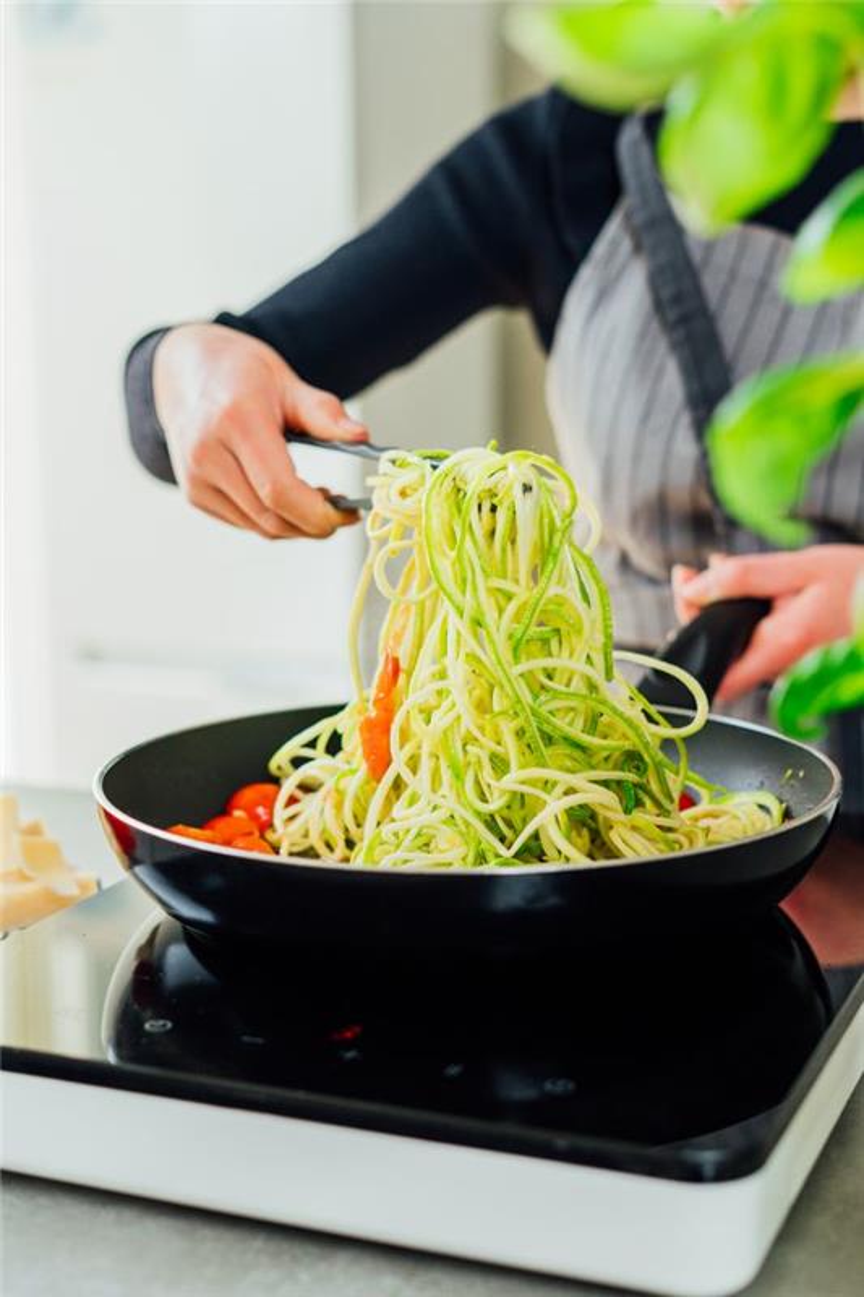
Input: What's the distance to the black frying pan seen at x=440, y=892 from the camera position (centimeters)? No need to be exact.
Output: 84 cm
